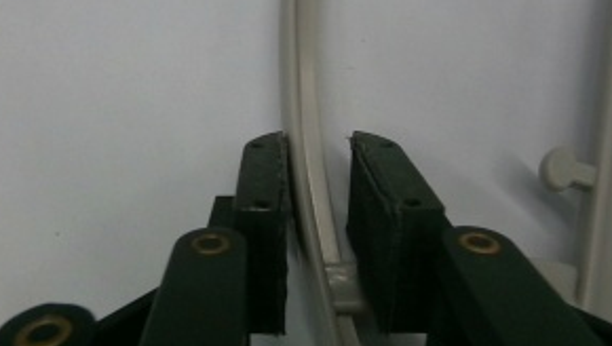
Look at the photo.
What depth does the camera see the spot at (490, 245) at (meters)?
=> 0.069 meters
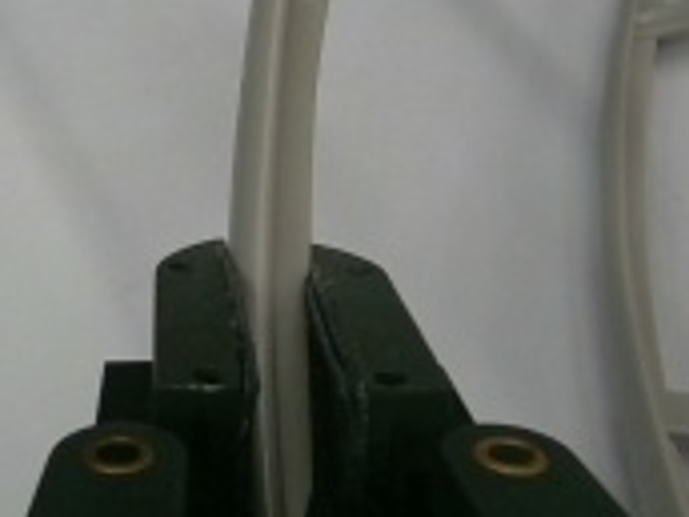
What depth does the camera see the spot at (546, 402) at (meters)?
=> 0.200 meters
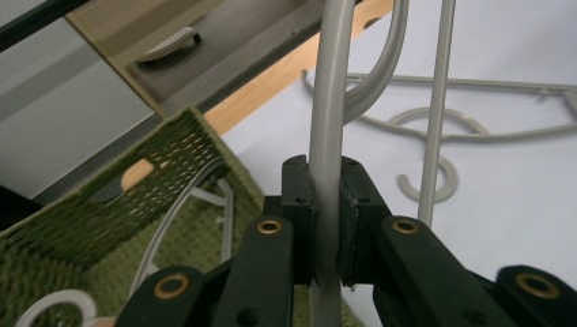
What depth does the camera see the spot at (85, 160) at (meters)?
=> 1.336 meters
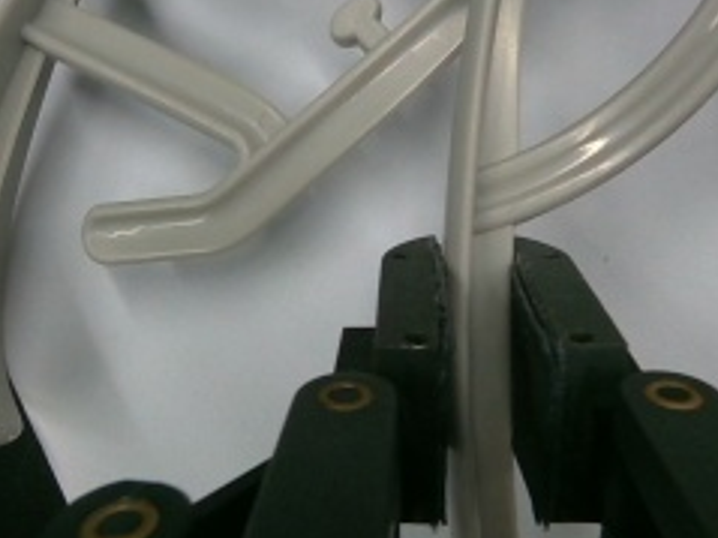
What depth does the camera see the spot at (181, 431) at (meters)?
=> 0.119 meters
